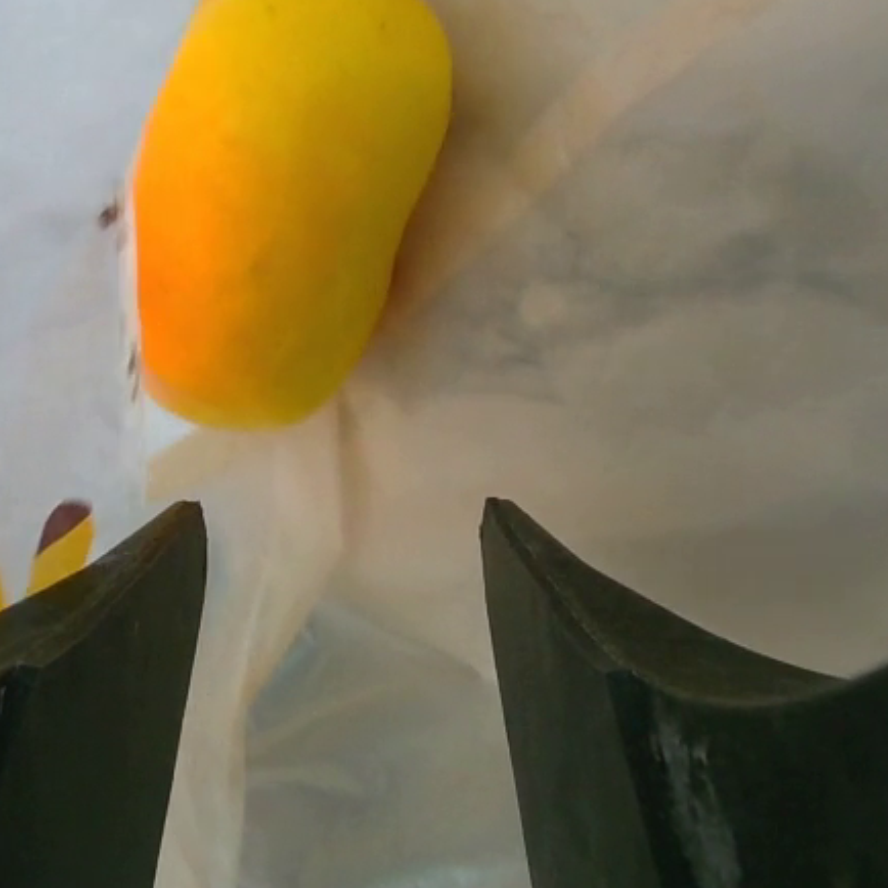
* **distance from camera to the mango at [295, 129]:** 5.1 inches.
